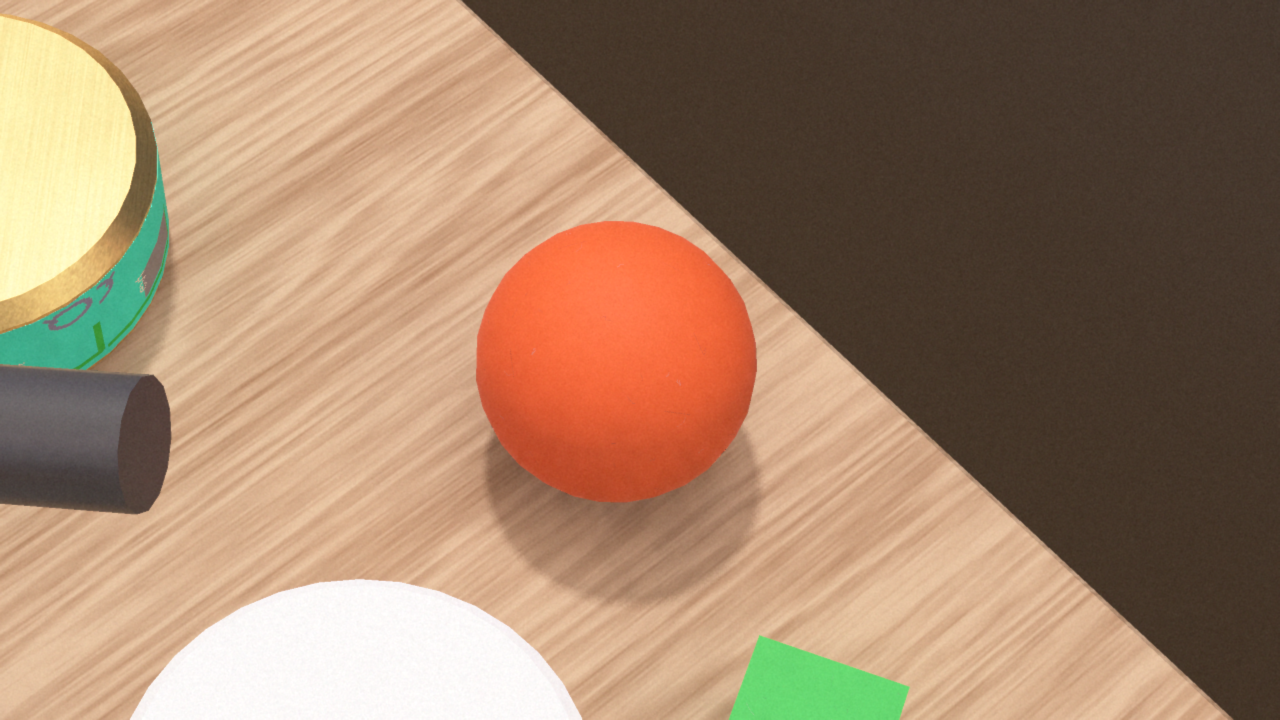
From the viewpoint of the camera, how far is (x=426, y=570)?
0.513 metres

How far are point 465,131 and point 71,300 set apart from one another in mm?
108

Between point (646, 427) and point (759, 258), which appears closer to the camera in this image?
point (646, 427)

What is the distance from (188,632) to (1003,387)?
1.062ft

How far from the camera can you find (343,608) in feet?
1.107

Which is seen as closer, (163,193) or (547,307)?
(547,307)

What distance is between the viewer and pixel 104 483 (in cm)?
38.4

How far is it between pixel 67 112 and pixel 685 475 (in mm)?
151

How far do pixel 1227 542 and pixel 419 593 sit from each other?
41.7cm

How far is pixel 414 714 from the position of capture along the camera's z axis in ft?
1.082

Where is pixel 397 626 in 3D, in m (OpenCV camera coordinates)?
(-0.032, 0.036, 0.336)

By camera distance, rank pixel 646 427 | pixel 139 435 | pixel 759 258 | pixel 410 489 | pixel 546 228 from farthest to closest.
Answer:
pixel 759 258
pixel 546 228
pixel 410 489
pixel 646 427
pixel 139 435

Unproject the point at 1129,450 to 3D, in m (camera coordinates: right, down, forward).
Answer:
(0.140, 0.026, 0.720)

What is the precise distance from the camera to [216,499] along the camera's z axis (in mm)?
519

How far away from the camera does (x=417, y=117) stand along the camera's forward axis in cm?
57.5

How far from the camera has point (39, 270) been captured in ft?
1.654

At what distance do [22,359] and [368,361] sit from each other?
7.3 centimetres

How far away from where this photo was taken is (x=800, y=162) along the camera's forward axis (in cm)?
77.2

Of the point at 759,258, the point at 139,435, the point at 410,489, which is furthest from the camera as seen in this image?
the point at 759,258

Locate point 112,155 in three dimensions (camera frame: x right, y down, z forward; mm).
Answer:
(-109, -42, 521)

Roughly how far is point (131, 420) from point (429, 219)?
18.1cm

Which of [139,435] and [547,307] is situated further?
[547,307]

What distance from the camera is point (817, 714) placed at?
18.45 inches
